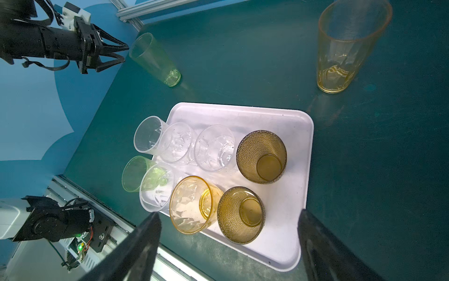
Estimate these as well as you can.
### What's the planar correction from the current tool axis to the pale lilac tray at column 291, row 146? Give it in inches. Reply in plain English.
You'd move 5.3 in right and 3.0 in down.

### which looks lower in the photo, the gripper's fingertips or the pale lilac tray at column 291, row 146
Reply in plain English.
In the photo, the gripper's fingertips appear lower than the pale lilac tray at column 291, row 146.

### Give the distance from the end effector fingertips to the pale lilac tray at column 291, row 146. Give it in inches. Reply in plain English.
It's 10.5 in.

